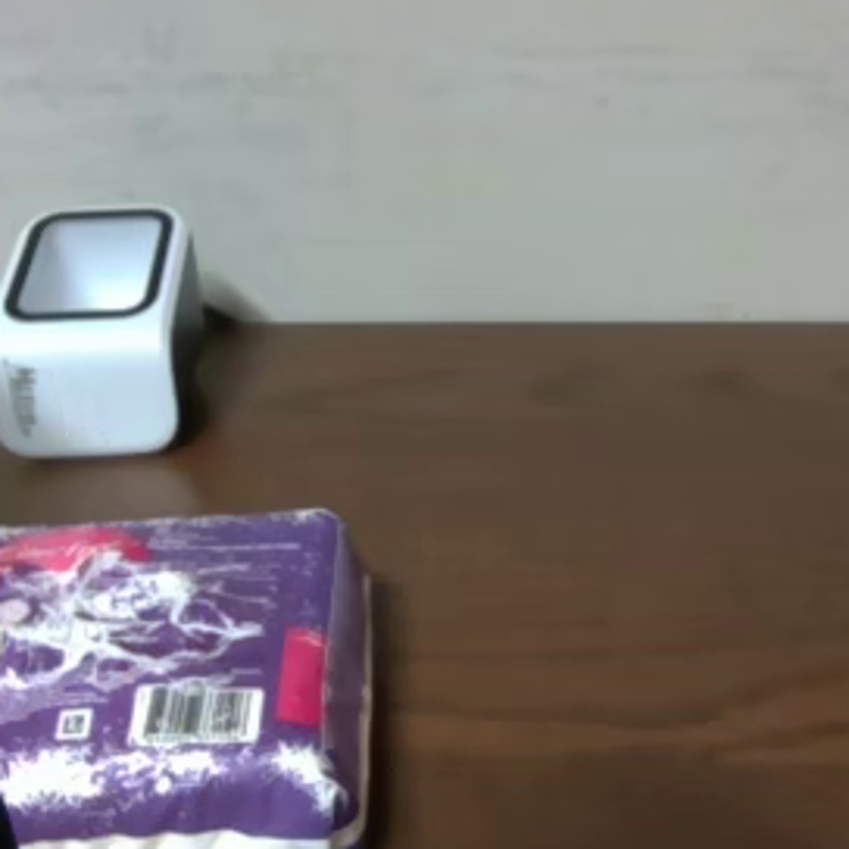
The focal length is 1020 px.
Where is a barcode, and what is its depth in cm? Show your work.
Pixel: (185, 716)
Endpoints: (135, 714), (260, 714)
Apparent size = 260 - 135 = 125 px
Actual size: about 3.1 cm
Depth = focal length * actual size / apparent size = 1020 * 3.1 / 125 = 25.3 cm
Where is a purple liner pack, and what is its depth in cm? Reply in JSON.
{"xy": [138, 675], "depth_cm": 26.4}
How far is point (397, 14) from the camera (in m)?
0.53
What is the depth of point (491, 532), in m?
0.42
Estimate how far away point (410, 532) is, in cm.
42.3
